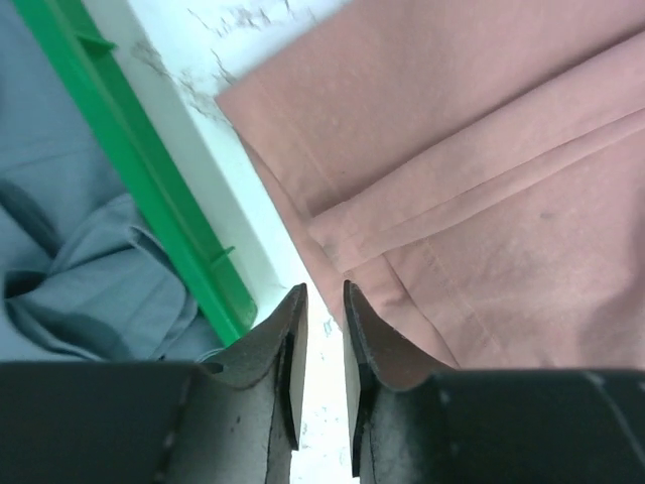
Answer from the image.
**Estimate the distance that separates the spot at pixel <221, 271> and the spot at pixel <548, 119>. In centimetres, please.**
Roughly 19.6cm.

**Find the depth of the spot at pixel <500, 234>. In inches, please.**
Roughly 8.9in.

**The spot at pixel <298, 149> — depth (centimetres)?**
Roughly 22.3cm.

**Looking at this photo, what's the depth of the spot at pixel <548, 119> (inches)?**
Roughly 8.2in.

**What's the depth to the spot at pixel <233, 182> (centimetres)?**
Roughly 23.4cm.

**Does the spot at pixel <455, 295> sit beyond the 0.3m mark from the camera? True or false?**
False.

